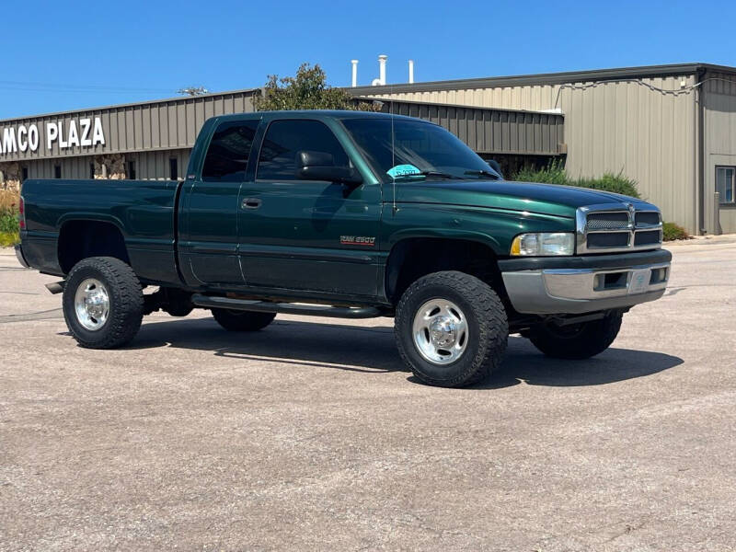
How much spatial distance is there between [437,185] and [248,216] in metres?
1.70

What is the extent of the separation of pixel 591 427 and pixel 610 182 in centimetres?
2603

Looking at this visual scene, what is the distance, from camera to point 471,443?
5938 mm

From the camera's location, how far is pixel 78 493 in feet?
16.4

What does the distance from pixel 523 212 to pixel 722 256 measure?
56.5ft

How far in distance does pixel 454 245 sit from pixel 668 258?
1.75 metres

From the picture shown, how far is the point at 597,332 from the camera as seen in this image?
351 inches

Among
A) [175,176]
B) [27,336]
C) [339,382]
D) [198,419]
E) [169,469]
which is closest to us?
[169,469]

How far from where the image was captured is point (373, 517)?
4.63 meters

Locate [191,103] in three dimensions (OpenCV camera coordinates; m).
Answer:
(-4.76, -4.67, 29.05)

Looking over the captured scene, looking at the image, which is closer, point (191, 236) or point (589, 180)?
point (191, 236)

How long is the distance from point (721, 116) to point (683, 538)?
30.4 meters

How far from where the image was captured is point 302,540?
434 cm

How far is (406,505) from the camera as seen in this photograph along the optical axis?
15.7 ft

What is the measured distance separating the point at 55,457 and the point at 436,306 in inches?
121

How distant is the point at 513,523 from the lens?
4.55 m

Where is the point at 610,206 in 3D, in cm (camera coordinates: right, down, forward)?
(173, -50, 768)

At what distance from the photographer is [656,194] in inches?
1288

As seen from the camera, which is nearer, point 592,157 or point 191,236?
point 191,236

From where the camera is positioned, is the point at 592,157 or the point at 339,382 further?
the point at 592,157

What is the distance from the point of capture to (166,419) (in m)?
6.63

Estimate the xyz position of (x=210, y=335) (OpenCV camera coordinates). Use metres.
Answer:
(-1.60, 0.60, 10.86)

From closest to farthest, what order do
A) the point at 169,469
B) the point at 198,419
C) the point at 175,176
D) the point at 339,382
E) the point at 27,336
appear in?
the point at 169,469 < the point at 198,419 < the point at 339,382 < the point at 27,336 < the point at 175,176
